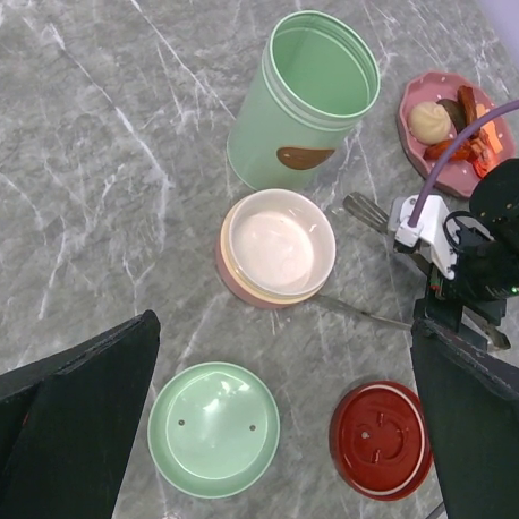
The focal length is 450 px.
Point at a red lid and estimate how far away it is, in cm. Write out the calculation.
Location: (379, 441)
Edge pixels: (365, 384), (392, 499)
Apparent size = sqrt((392 - 365)^2 + (499 - 384)^2) = 118 px
Real size: about 11.7 cm
Depth = focal length * real size / apparent size = 450 * 11.7 / 118 = 44.6 cm
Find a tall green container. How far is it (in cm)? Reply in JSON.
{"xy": [316, 82], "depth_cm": 44.9}
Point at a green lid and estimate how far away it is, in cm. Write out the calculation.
Location: (215, 418)
Edge pixels: (214, 362), (214, 496)
Apparent size = 496 - 362 = 134 px
Real size: about 11.2 cm
Depth = focal length * real size / apparent size = 450 * 11.2 / 134 = 37.6 cm
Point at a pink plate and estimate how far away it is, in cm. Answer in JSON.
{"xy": [457, 180], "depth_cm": 60.2}
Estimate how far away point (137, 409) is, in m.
0.132
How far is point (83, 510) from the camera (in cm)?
10.0
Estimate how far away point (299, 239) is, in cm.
47.0
